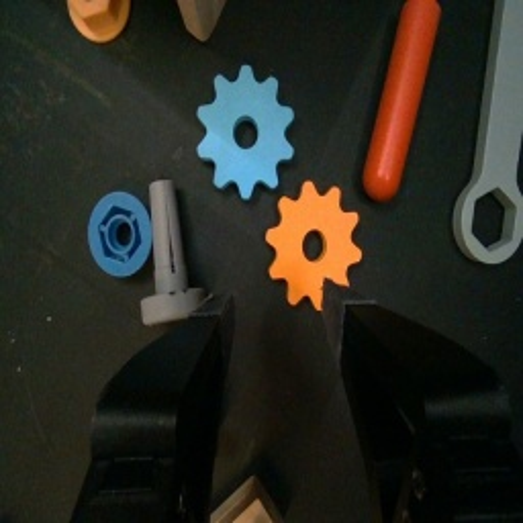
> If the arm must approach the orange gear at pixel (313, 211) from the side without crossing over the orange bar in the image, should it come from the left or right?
Left
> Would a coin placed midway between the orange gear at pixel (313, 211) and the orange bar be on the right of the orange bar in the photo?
No
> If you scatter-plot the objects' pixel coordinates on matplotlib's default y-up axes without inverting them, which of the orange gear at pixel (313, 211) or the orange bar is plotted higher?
The orange gear
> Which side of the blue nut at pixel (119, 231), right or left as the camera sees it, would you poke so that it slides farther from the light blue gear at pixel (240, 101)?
Right
